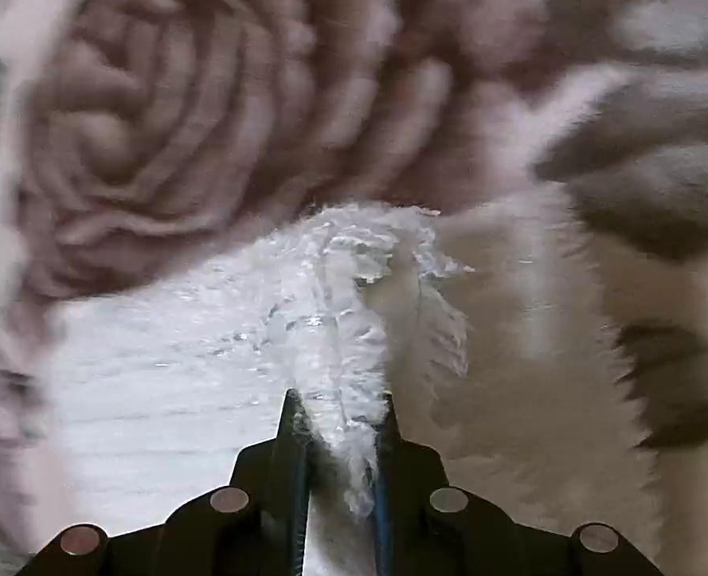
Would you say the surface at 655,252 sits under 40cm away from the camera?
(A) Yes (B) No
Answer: A
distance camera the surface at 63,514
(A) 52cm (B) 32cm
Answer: A
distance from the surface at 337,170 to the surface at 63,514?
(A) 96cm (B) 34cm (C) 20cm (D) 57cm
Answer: D
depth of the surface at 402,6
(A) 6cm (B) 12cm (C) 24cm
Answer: C
